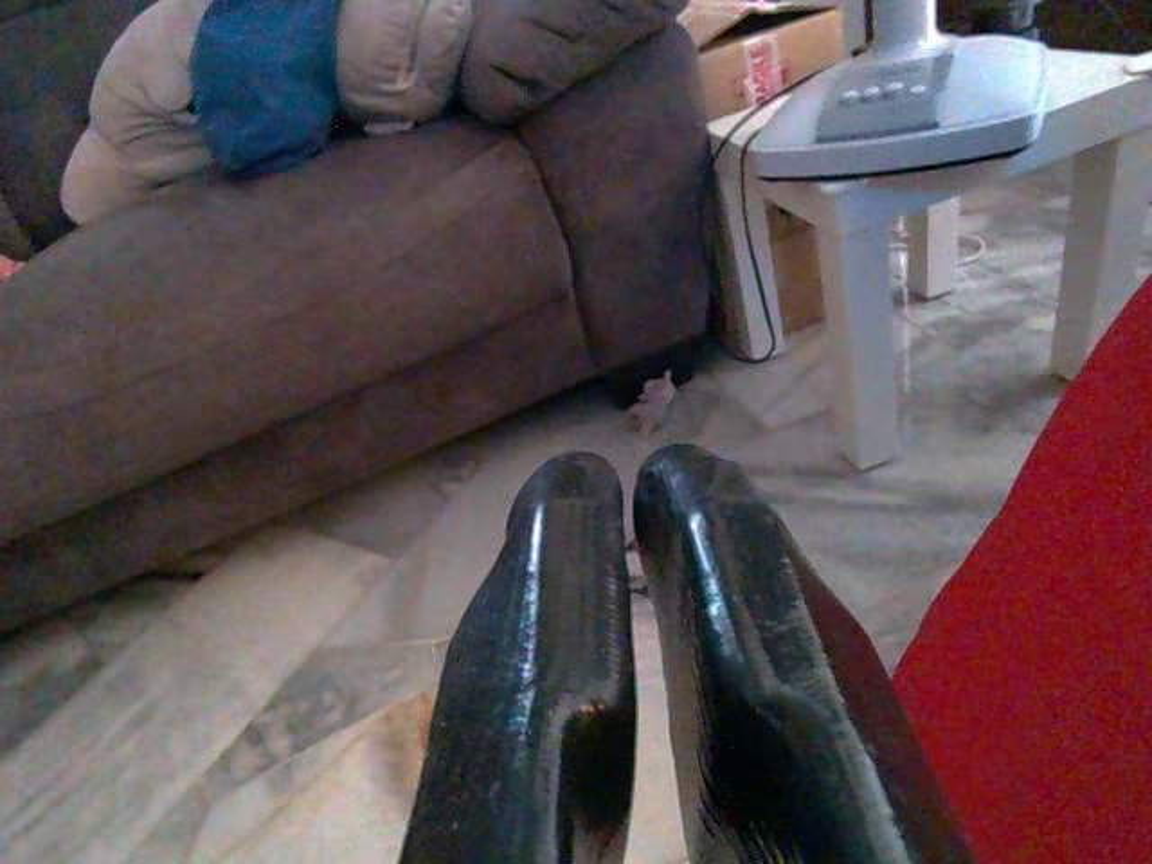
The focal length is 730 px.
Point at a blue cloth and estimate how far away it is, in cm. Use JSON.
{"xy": [265, 98], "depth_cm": 81.3}
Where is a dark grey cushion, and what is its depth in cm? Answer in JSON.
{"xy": [530, 45], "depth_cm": 75.9}
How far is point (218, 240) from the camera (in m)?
0.809
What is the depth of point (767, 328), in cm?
101.7
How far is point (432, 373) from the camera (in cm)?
91.2
